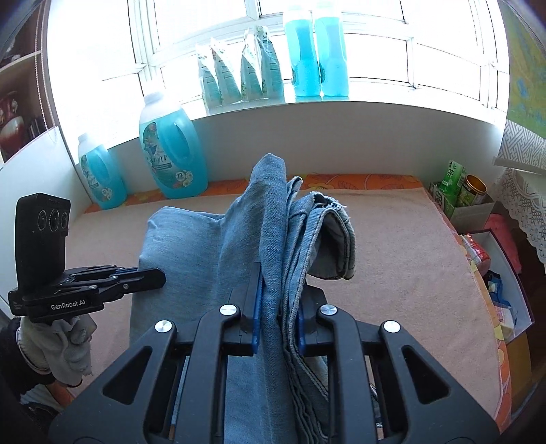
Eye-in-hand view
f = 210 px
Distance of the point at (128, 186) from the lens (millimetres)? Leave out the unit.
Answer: 609
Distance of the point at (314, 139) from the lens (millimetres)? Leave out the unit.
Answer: 470
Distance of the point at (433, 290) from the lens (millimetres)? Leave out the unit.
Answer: 228
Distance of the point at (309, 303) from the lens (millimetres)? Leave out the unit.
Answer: 84
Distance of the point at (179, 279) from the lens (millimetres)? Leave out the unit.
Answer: 177
